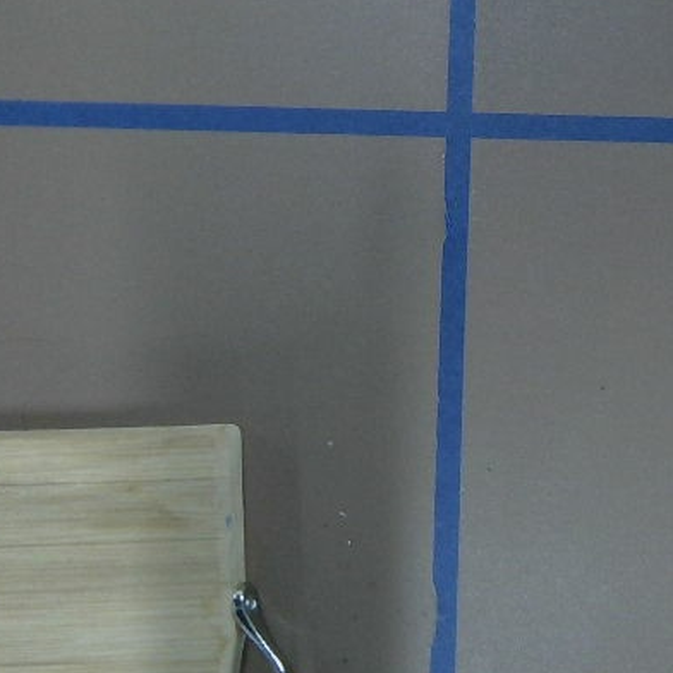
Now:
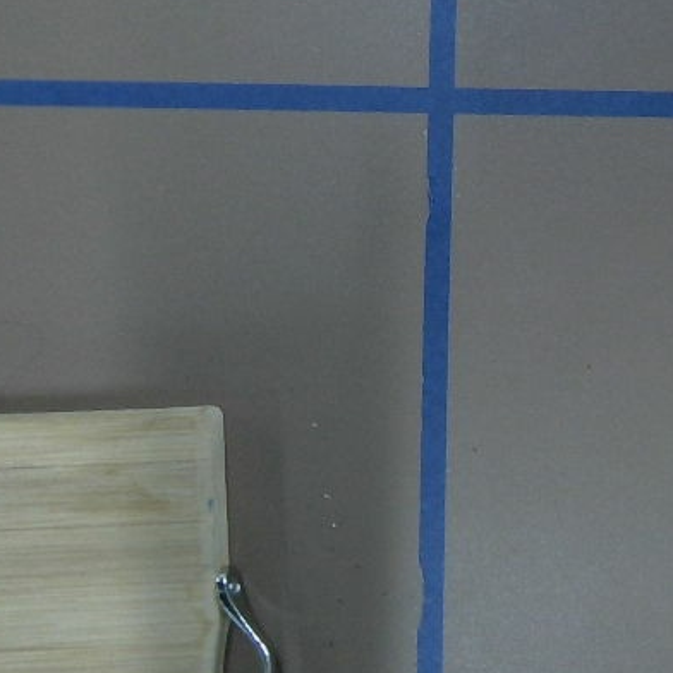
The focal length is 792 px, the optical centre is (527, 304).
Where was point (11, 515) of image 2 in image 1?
[31, 531]
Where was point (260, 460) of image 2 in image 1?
[276, 478]
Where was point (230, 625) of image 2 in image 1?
[246, 641]
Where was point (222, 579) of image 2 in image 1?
[239, 596]
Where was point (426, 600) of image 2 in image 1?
[439, 617]
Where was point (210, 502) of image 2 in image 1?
[228, 519]
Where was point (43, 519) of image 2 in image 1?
[63, 535]
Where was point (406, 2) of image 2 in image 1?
[425, 28]
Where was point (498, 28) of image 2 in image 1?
[516, 54]
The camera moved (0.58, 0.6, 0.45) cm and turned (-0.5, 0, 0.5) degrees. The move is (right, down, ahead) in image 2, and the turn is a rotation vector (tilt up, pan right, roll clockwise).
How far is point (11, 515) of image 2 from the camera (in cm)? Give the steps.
In image 1: (31, 531)
Lens distortion: small
Corrected for the turn = (31, 531) rotated by (0.5, 0, -0.5) degrees = (34, 528)
Parallax in x = 34 - 11 = 23 px
Pixels from centre = 34 - 527 = -493 px
Depth = (focal length * move right - pixels from centre * move ahead) / parallax = (792 * 0.58 - (-493) * 0.45) / 23 = (459.36 - (-221.85)) / 23 = 681.21 / 23 = 29.6 cm
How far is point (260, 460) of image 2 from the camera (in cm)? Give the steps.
In image 1: (276, 478)
Lens distortion: small
Corrected for the turn = (276, 478) rotated by (0.5, 0, -0.5) degrees = (278, 473)
Parallax in x = 278 - 260 = 18 px
Pixels from centre = 278 - 527 = -249 px
Depth = (focal length * move right - pixels from centre * move ahead) / parallax = (792 * 0.58 - (-249) * 0.45) / 18 = (459.36 - (-112.05)) / 18 = 571.41 / 18 = 31.7 cm
